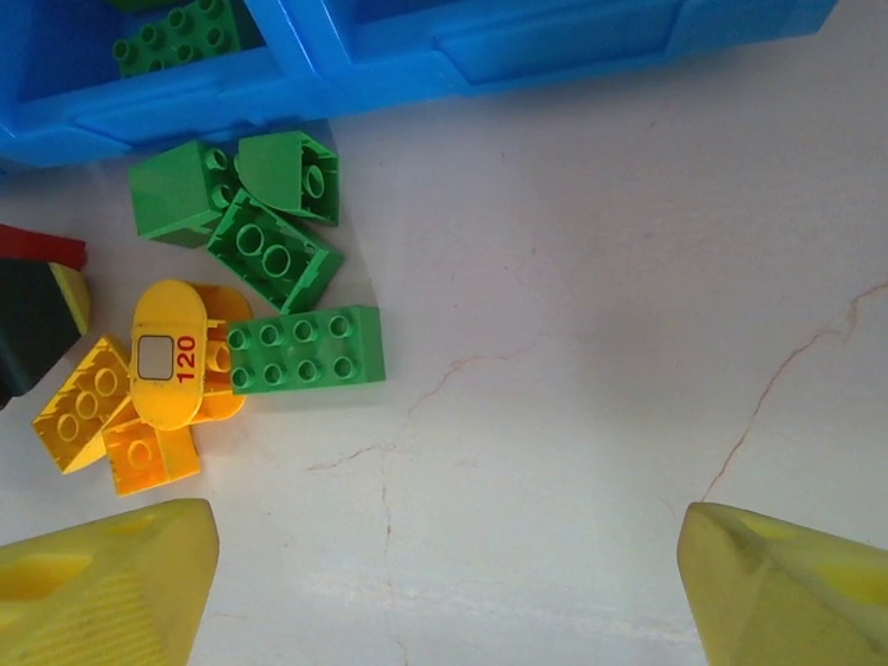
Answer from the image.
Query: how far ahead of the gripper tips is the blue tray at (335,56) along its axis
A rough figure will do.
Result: About 5 in, forward only.
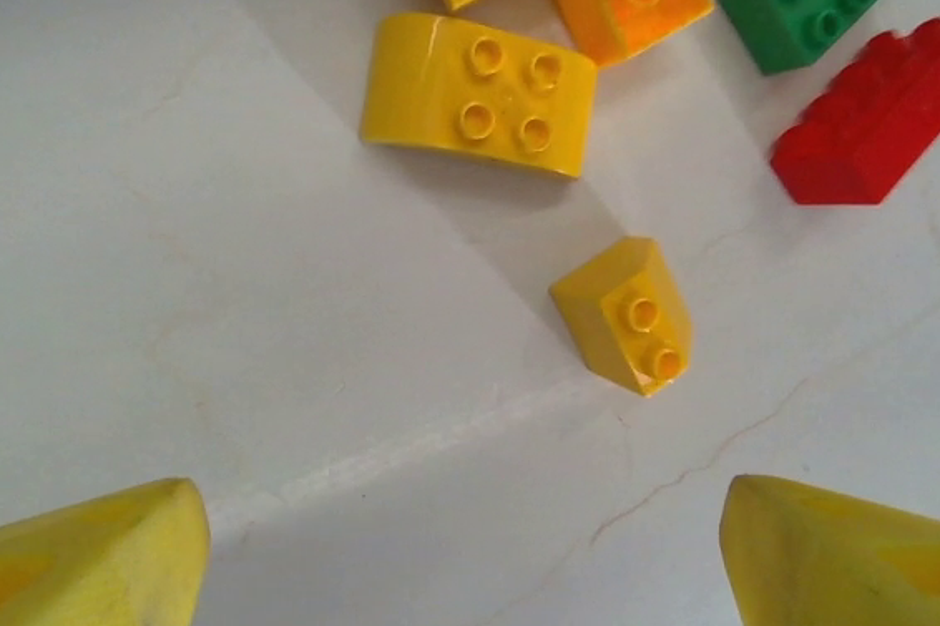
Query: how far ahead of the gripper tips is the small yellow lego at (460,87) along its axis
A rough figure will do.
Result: About 4 in, forward only.
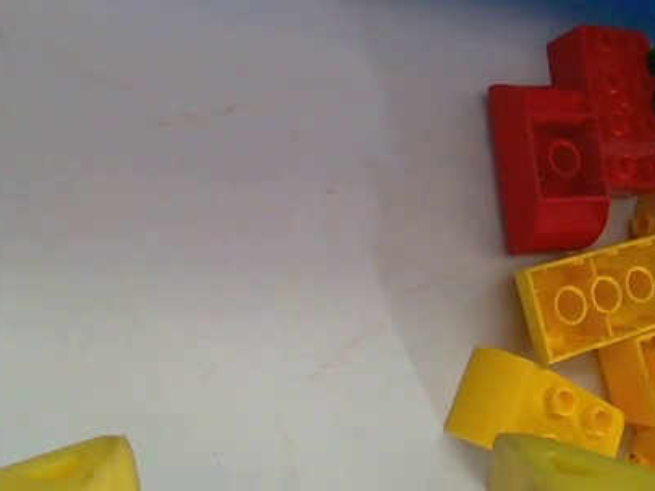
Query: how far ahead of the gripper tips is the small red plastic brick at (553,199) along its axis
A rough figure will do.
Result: About 5 in, forward only.
